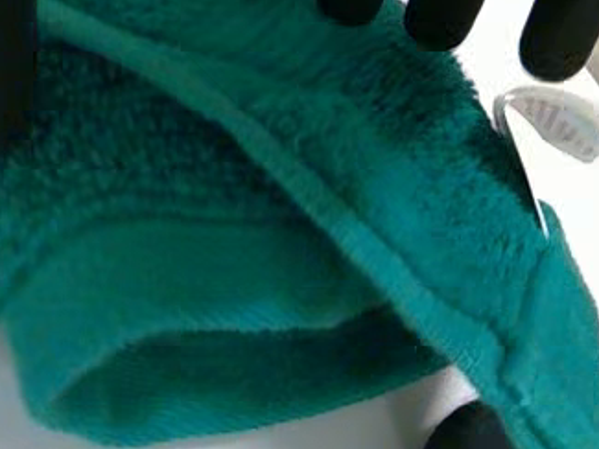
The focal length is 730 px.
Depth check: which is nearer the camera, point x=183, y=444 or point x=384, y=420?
Point x=183, y=444 is nearer the lens.
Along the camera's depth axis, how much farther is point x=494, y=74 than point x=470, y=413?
Point x=494, y=74 is 18.4 centimetres farther back.
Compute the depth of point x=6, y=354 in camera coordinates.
I'd estimate 12.0 centimetres.
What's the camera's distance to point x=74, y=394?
Depth: 12.1 centimetres.
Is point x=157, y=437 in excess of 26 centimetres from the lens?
Nope
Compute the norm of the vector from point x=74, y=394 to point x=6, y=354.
~1.3 centimetres
